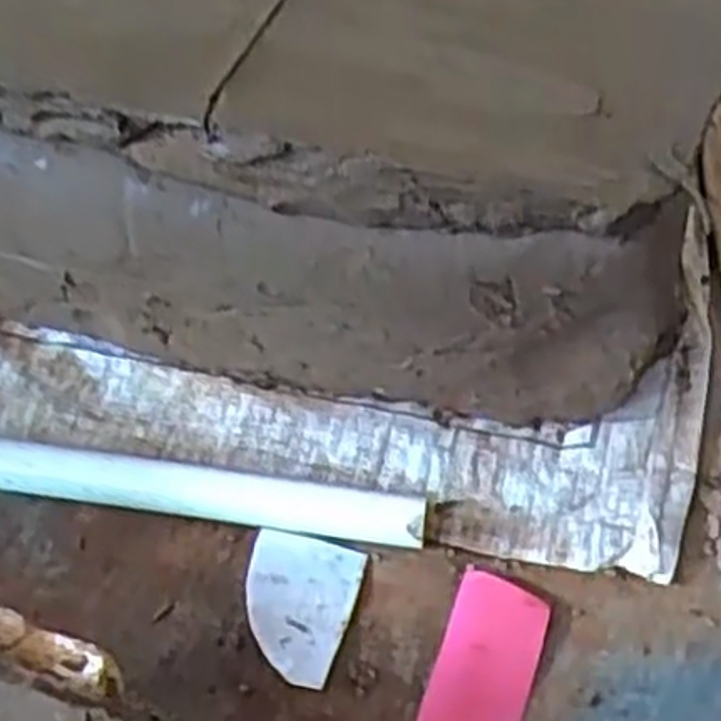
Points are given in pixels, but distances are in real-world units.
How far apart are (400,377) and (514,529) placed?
100 millimetres

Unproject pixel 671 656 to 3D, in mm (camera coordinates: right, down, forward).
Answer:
(146, 139, 519)

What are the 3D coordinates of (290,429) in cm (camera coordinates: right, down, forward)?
(-3.7, 3.7, 61.1)

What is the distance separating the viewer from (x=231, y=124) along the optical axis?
20.07 inches

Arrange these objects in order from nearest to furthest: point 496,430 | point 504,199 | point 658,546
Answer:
point 504,199 < point 658,546 < point 496,430

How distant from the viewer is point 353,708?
497 millimetres

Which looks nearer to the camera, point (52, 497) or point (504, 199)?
point (504, 199)

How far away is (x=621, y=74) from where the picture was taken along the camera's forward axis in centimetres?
64.8

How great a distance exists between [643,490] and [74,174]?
32.5 centimetres

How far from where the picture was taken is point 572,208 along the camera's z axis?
1.632ft

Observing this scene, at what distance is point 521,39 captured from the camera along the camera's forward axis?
1.847ft

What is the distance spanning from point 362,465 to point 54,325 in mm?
207

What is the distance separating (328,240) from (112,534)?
0.181 m

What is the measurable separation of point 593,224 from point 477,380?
121 millimetres

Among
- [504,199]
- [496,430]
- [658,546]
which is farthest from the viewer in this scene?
[496,430]

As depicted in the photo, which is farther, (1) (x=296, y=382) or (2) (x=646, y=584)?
(1) (x=296, y=382)

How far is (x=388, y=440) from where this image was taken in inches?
24.00

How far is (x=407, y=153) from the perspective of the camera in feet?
1.643

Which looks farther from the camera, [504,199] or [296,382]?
[296,382]

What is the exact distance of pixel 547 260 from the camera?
523 mm

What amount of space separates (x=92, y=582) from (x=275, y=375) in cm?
15.1

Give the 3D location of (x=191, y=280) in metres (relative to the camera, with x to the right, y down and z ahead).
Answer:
(-0.084, -0.039, 0.581)

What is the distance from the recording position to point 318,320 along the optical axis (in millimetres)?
573
